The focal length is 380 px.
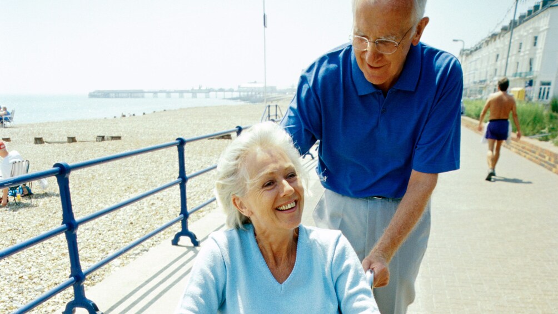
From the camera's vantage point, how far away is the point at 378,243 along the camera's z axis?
1.42 m

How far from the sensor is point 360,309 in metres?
1.30

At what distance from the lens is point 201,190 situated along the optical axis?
25.1 feet

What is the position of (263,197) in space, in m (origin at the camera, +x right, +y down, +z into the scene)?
(-0.06, 0.15, 1.42)

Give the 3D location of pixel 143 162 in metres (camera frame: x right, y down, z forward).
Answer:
(-3.91, 0.16, 11.06)

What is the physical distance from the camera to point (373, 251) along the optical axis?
141cm

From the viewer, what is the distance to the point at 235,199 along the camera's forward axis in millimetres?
1496

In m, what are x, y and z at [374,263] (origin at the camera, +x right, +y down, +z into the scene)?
(0.34, 0.38, 1.39)

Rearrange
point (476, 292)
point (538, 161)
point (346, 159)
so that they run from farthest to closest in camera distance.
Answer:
point (538, 161) → point (476, 292) → point (346, 159)

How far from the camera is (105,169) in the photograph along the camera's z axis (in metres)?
10.4

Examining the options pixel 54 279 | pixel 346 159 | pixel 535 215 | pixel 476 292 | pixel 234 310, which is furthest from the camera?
pixel 535 215

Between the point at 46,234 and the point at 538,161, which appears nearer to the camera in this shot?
the point at 46,234

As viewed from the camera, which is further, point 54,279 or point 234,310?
point 54,279

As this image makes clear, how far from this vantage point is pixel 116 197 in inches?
296

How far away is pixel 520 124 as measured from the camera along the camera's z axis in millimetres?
11242

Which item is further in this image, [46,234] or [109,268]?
[109,268]

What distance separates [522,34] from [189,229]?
213 feet

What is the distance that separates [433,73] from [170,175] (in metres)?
8.59

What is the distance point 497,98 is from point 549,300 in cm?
491

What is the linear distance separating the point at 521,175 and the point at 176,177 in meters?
7.17

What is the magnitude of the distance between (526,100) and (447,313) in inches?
768

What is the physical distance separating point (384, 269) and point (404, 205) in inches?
9.7

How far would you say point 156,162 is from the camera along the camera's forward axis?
11.1 m
